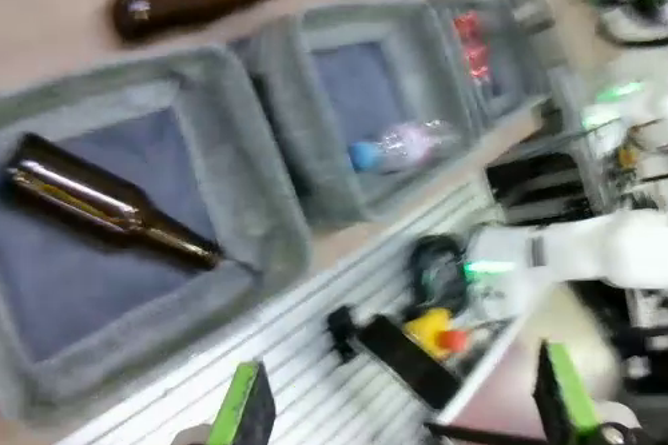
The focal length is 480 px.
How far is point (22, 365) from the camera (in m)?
0.32
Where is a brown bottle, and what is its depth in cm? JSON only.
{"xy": [47, 173], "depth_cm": 31.4}
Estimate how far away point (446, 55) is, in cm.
61.0
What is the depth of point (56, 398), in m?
0.32
